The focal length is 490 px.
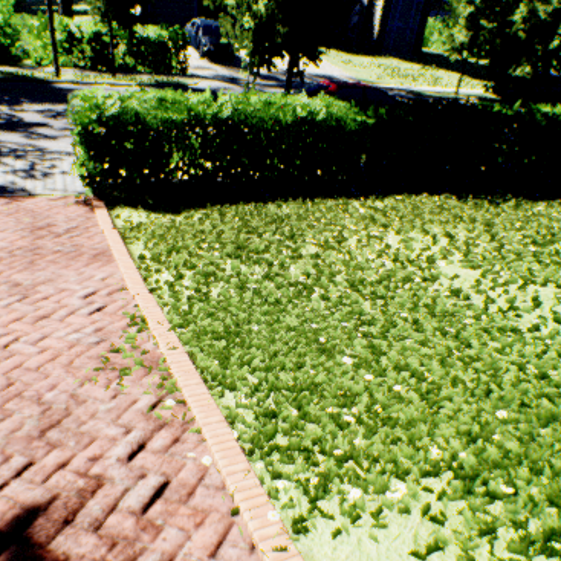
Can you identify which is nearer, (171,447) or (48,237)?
(171,447)

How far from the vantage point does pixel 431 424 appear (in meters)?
3.47

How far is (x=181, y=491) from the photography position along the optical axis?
286cm

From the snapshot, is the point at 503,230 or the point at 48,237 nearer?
the point at 48,237

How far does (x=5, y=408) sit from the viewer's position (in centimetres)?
342

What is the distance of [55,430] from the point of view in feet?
10.7

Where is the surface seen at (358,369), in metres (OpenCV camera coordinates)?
(0.66, 0.77, 4.16)

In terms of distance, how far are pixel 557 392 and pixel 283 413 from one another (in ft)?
7.11

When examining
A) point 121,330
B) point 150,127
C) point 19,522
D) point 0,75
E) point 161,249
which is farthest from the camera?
point 0,75

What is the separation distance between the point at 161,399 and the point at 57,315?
1845 millimetres

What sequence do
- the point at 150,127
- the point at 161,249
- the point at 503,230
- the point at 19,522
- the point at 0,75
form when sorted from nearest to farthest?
1. the point at 19,522
2. the point at 161,249
3. the point at 503,230
4. the point at 150,127
5. the point at 0,75

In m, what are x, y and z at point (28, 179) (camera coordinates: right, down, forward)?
(-5.00, -1.96, 9.64)

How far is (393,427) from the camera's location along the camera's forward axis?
11.3 feet

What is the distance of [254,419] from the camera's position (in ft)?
11.4

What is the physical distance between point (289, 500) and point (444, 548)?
883mm

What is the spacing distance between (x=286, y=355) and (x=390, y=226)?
4.57m

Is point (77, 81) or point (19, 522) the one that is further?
point (77, 81)

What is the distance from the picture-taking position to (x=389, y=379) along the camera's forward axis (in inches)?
161

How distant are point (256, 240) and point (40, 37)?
20.8 metres

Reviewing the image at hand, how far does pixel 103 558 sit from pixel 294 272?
4303mm

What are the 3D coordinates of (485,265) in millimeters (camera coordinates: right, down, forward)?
(2795, -182, 6872)

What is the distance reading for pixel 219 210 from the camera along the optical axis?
8.87m

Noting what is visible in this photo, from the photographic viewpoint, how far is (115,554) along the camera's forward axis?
8.01 ft
